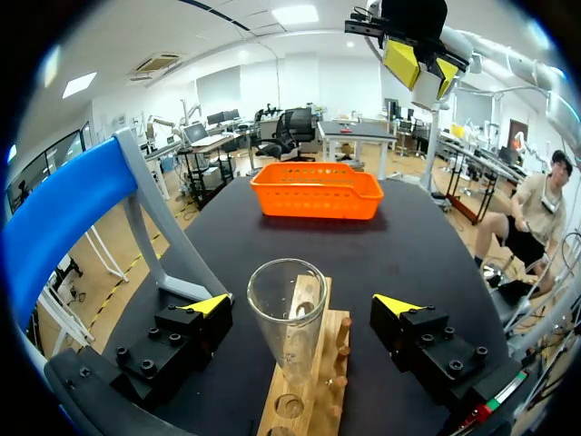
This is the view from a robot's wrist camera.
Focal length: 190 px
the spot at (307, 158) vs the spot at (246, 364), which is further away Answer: the spot at (307, 158)
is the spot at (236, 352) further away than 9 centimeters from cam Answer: yep
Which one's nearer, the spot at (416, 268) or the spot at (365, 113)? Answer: the spot at (416, 268)
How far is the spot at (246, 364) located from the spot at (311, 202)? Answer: approximately 32.8 centimeters
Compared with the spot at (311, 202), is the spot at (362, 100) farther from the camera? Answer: yep
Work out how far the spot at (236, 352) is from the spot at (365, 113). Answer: approximately 531.5 centimeters
